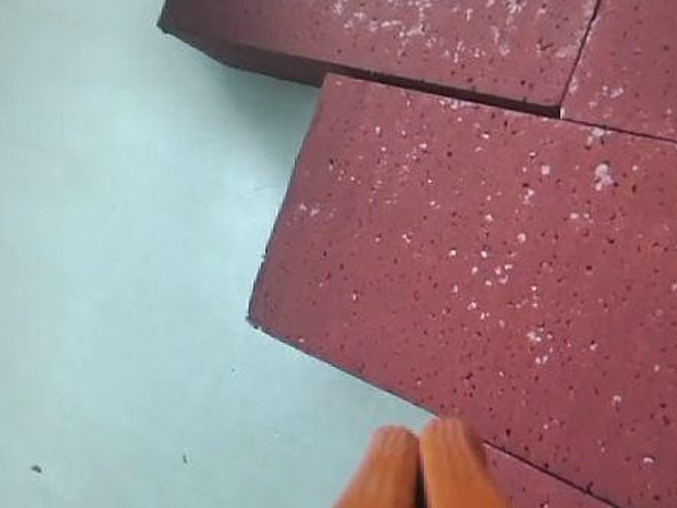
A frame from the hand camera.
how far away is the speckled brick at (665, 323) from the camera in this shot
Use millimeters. 243 millimeters or so.
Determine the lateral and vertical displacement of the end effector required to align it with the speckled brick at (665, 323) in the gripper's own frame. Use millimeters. It's 79 millimeters to the right and 26 millimeters down in the gripper's frame.
